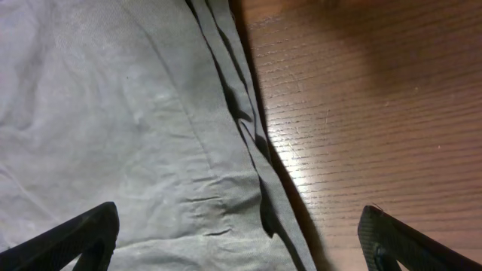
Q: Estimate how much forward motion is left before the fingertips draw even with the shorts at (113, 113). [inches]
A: 4
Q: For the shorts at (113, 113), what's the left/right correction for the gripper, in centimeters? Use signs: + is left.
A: 9
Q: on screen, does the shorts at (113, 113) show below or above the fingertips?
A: above
